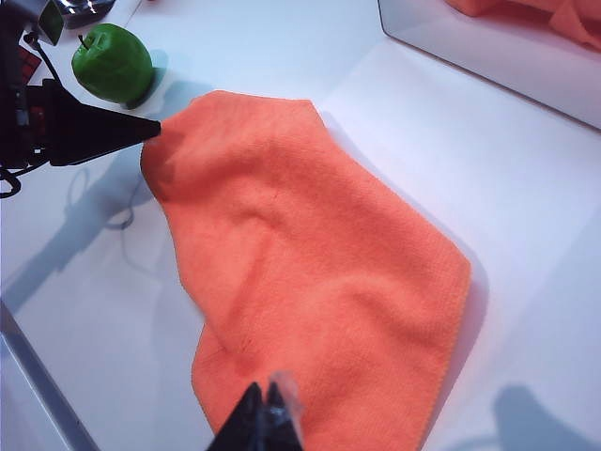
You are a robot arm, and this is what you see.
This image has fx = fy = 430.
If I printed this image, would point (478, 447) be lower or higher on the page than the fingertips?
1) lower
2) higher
1) lower
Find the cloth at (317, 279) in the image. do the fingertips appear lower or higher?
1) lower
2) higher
1) lower
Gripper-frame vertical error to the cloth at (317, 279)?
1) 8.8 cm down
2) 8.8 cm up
1) 8.8 cm down
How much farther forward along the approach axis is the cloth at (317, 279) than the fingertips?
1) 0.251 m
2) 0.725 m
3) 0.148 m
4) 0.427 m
3) 0.148 m
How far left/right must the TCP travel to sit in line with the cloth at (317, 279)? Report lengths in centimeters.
1.3 cm to the right
